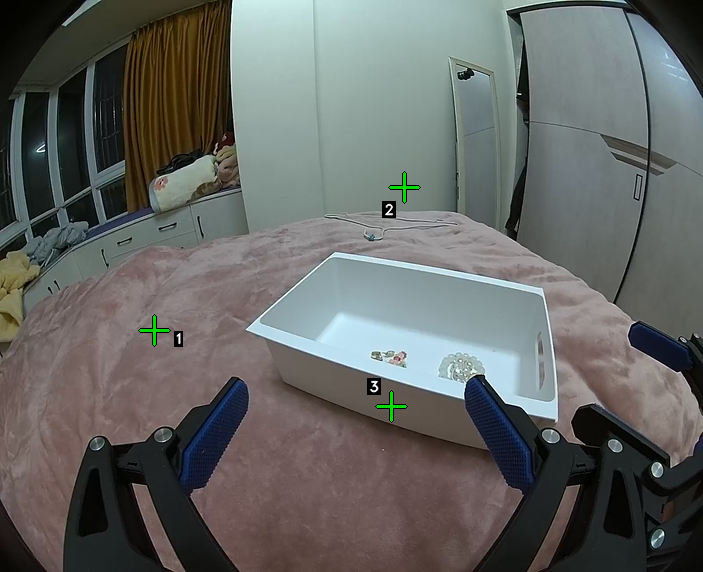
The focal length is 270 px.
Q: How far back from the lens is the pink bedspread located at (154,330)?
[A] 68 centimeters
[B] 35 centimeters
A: B
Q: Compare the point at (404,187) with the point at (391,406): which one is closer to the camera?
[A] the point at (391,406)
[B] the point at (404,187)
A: A
